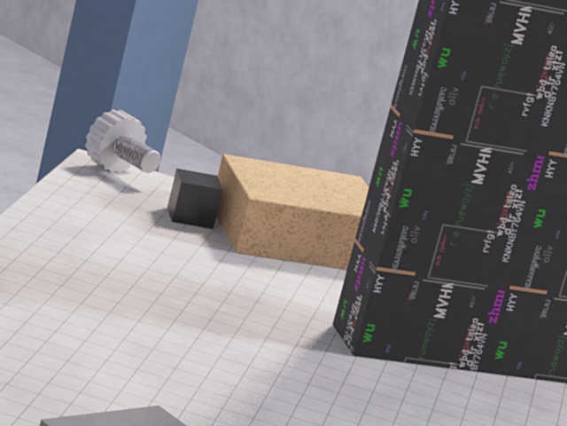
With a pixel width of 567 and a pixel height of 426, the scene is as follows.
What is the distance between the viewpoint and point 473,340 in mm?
1579

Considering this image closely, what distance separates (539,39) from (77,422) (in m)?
0.421

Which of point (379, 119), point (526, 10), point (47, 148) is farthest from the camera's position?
point (379, 119)

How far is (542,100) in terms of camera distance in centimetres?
152.5

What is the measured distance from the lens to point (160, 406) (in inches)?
54.33

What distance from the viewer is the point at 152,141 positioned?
3.239 m

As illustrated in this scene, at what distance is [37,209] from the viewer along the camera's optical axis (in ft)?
5.544

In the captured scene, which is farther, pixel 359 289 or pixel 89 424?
pixel 359 289

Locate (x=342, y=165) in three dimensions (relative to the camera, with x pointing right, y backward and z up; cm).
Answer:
(12.4, -470.8, 10.0)

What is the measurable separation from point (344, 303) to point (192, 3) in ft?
5.556

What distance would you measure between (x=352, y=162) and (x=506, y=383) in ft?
10.220

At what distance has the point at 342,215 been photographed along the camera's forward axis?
67.46 inches

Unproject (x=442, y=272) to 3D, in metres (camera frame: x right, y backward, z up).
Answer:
(0.110, -1.553, -0.041)

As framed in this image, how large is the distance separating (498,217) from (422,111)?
10.1 cm

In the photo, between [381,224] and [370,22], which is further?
[370,22]

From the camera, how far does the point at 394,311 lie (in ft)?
5.101

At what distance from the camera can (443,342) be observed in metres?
1.573

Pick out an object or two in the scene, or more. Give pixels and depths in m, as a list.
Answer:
- box [290, 211]: 1.703 m
